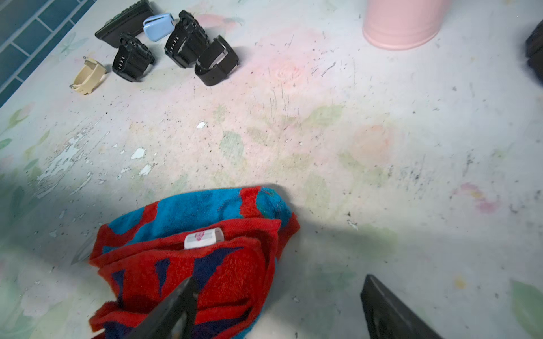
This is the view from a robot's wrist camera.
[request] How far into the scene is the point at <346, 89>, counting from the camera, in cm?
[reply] 23.6 centimetres
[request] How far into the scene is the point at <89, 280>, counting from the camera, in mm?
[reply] 214 millimetres
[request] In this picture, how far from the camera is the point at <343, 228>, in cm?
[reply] 17.6 centimetres
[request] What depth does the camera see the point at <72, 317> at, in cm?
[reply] 20.1 centimetres
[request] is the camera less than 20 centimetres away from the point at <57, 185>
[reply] nope
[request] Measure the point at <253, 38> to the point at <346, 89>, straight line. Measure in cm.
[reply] 18.9 centimetres
